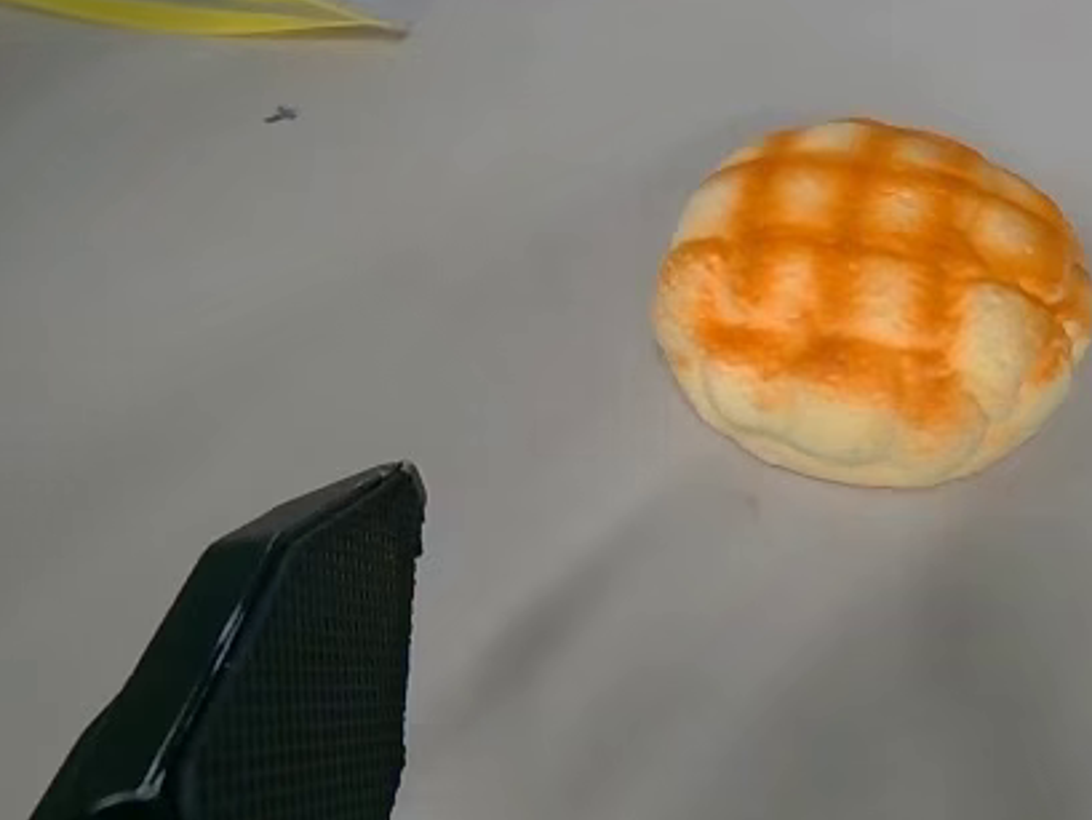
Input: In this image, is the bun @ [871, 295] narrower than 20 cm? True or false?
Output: true
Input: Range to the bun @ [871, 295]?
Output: 8.0 in, roughly.
